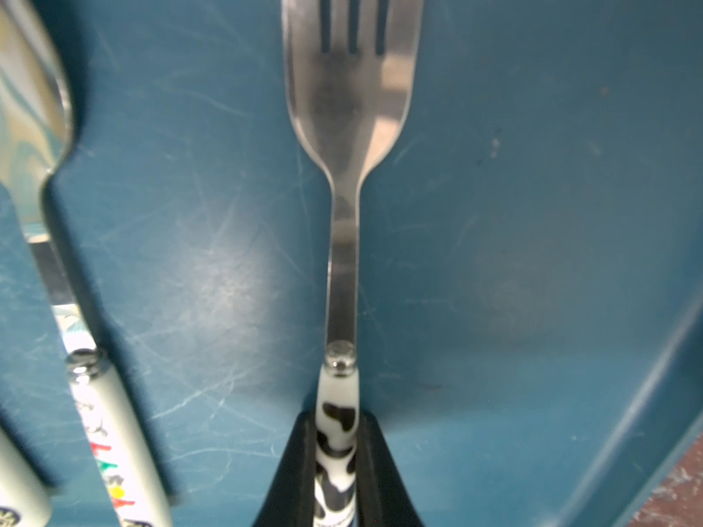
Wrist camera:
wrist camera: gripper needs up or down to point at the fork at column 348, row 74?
up

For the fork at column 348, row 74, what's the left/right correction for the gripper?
0.1 cm right

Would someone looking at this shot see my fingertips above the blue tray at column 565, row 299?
no

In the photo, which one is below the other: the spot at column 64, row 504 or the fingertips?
the spot at column 64, row 504

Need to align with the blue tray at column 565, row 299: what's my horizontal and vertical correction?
5.8 cm right, 4.5 cm up

